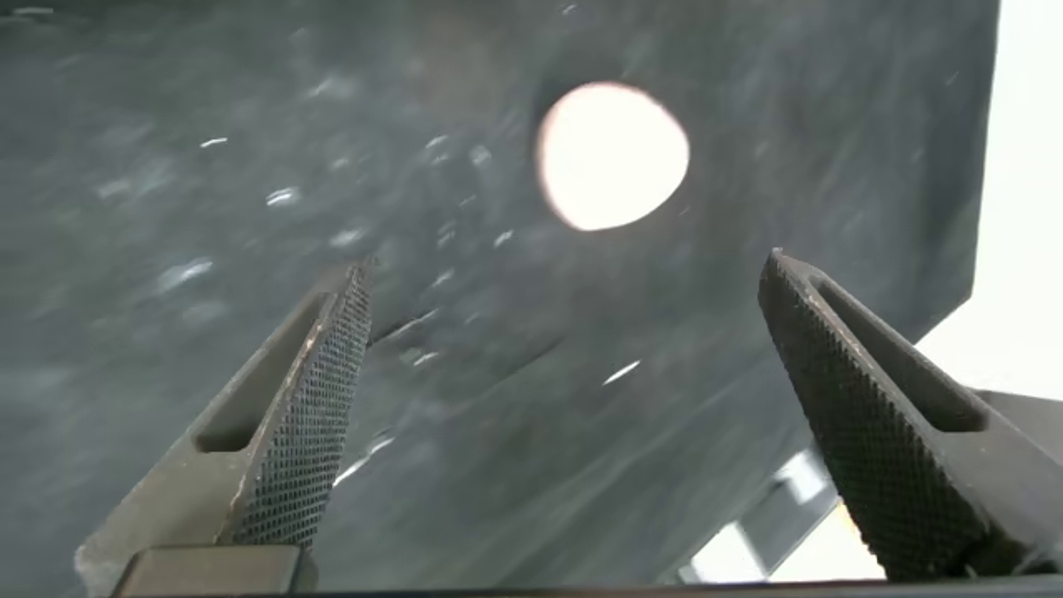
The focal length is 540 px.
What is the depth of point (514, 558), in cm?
31.3
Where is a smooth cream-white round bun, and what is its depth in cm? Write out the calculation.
Location: (615, 148)
Endpoints: (553, 209), (658, 103)
Apparent size = sqrt((658 - 553)**2 + (209 - 103)**2) = 149 px
Real size ~ 7.1 cm
Depth = focal length * real size / apparent size = 540 * 7.1 / 149 = 25.7 cm
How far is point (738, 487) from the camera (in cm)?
42.2
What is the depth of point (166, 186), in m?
0.188
